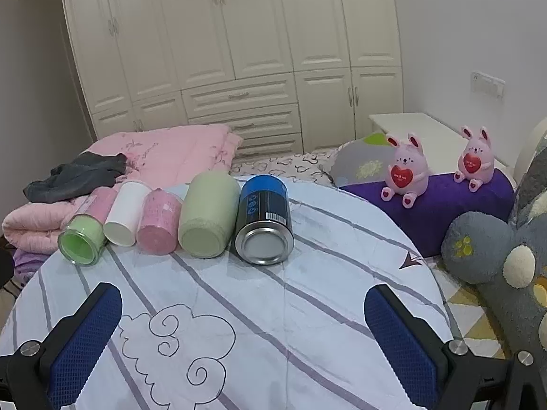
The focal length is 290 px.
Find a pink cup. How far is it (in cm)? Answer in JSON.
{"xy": [156, 235], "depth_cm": 36.4}
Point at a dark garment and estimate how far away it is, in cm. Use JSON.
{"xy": [72, 180], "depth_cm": 104.1}
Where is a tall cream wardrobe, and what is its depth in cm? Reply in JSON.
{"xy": [240, 5], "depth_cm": 157.6}
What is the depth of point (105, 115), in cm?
203.8
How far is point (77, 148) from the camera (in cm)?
322.7
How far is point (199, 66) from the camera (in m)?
1.818
